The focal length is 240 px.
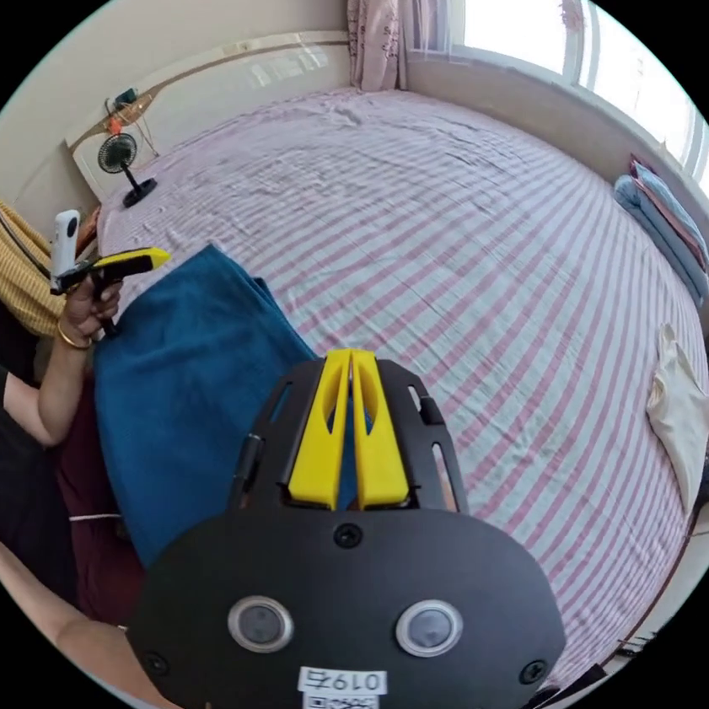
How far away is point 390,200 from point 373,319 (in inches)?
12.14

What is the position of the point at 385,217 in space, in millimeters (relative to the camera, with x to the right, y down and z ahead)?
(61, -265, 416)

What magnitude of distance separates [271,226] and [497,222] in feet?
1.554

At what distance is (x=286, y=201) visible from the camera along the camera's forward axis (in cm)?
47.2

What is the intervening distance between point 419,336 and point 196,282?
0.395 metres

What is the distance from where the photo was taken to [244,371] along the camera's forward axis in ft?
0.964

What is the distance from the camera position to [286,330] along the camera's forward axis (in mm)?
309

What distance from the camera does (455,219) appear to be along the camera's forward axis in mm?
407

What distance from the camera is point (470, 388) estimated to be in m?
0.279

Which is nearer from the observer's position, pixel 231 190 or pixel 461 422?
pixel 461 422

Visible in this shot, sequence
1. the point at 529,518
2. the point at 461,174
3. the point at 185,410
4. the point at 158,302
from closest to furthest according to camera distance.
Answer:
the point at 529,518 < the point at 185,410 < the point at 158,302 < the point at 461,174

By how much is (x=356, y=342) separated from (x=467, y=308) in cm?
17.3

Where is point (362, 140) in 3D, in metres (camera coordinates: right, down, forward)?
(0.032, -0.722, 0.609)

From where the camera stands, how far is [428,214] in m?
0.415

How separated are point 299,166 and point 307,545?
2.591 ft

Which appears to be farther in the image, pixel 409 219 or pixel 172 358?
pixel 409 219

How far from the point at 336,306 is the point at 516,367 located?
269 millimetres

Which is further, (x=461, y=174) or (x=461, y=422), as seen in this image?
(x=461, y=174)

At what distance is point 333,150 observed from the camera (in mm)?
584

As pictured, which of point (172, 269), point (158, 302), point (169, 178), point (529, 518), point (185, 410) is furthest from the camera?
point (169, 178)

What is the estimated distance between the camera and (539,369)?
0.280 meters

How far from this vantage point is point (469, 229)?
1.292ft

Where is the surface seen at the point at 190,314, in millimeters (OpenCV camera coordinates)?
(-274, -68, 339)
